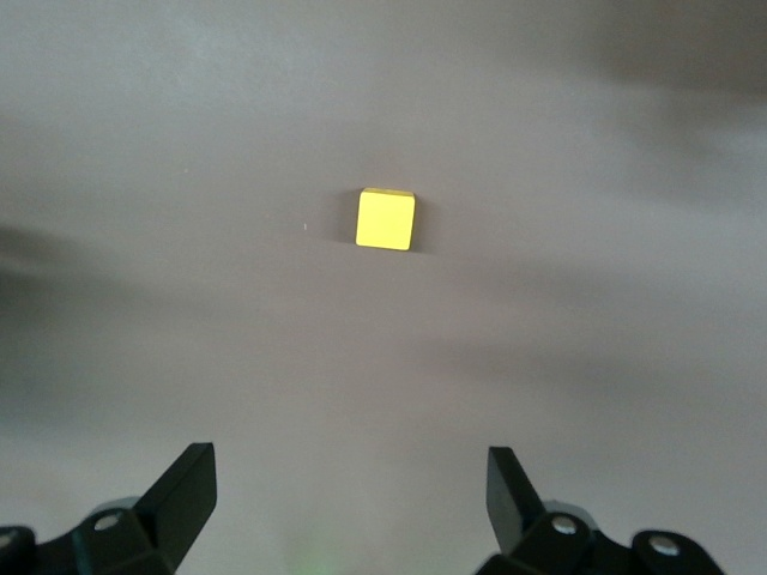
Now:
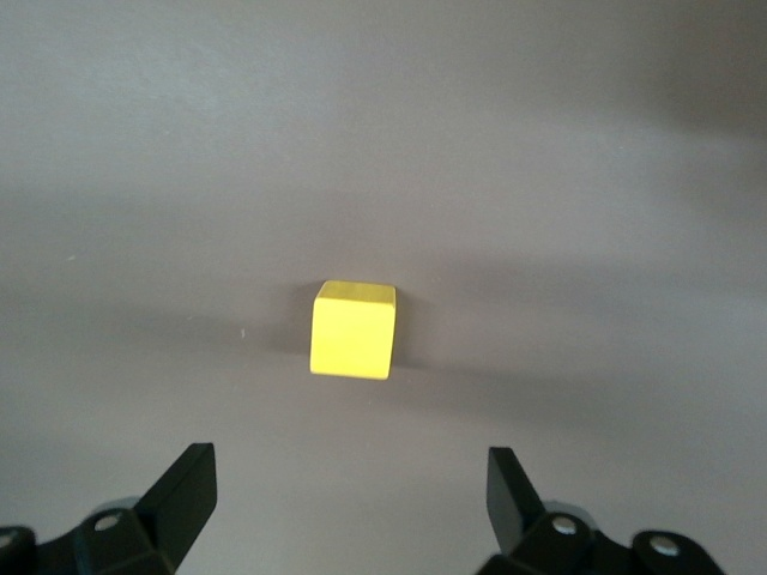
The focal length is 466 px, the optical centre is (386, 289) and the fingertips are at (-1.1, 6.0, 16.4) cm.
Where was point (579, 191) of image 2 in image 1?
[545, 125]
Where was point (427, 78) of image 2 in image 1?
[437, 43]
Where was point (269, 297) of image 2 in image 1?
[323, 200]
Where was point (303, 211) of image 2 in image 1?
[349, 138]
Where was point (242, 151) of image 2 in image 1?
[308, 94]
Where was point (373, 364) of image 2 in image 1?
[398, 241]
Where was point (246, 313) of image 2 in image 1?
[307, 211]
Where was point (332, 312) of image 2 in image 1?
[371, 202]
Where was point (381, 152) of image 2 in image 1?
[405, 96]
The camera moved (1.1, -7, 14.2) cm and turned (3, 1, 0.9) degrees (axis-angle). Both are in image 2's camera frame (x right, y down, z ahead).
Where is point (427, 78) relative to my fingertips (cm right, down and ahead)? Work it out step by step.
Match in image 1: (437, 43)
Lens distortion: small
Corrected for the turn = (437, 43) rotated by (-3, -1, -0.9) degrees = (424, 73)
Disparity in y = 73 - 78 = -5 px, too small to triangulate
Depth by eye ≈ 29.3 cm
Right of the camera = (x - centre x) × depth / focal length = (427 - 386) × 29.3 / 466 = 2.6 cm
Down from the camera = (y - centre y) × depth / focal length = (78 - 289) × 29.3 / 466 = -13.3 cm
Offset = (right, down, depth) - fingertips = (2.6, -13.3, 29.3) - (-1.1, 6.0, 16.4) = (3.7, -19.3, 12.9) cm
Between the fingers? no
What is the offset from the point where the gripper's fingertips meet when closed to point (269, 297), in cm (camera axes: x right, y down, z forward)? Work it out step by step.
Match in image 1: (323, 200)
Lens distortion: small
Corrected for the turn = (323, 200) rotated by (-3, -1, -0.9) degrees = (314, 226)
Disparity in y = 226 - 297 = -71 px
Pixels from centre = 226 - 289 = -63 px
Depth = (focal length × move down - pixels from centre × move ahead) / disparity = (466 × (-7) - (-63) × 14.2) / (-71) = (-3262 - (-894.6)) / (-71) = -2367.4 / (-71) = 33.3 cm
Right of the camera = (x - centre x) × depth / focal length = (269 - 386) × 33.3 / 466 = -8.4 cm
Down from the camera = (y - centre y) × depth / focal length = (297 - 289) × 33.3 / 466 = 0.6 cm
Offset = (right, down, depth) - fingertips = (-8.4, 0.6, 33.3) - (-1.1, 6.0, 16.4) = (-7.3, -5.4, 16.9) cm
Between the fingers? no
